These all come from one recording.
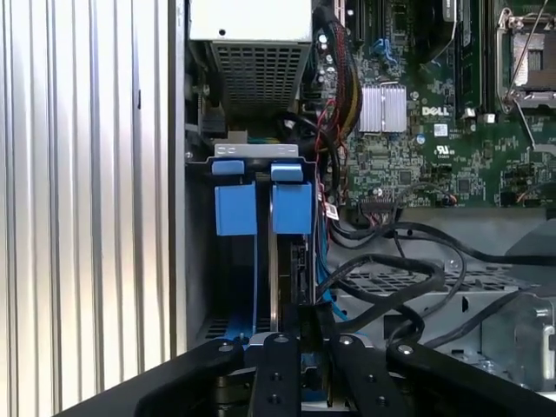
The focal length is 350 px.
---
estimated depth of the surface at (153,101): 33 cm
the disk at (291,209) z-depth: 18 cm
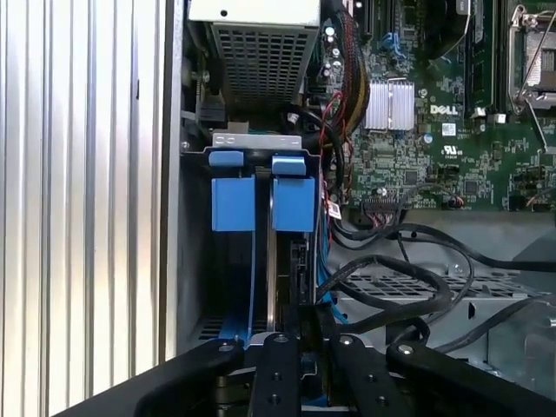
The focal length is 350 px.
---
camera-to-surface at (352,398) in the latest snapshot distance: 8 cm
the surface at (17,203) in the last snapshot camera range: 30 cm
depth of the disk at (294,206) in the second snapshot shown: 17 cm
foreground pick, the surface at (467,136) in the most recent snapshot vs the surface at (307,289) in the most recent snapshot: the surface at (307,289) in the most recent snapshot
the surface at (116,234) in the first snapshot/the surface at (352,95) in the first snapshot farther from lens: the surface at (116,234) in the first snapshot
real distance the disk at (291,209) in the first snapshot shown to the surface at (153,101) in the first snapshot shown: 22 cm
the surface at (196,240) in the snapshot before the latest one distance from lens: 21 cm
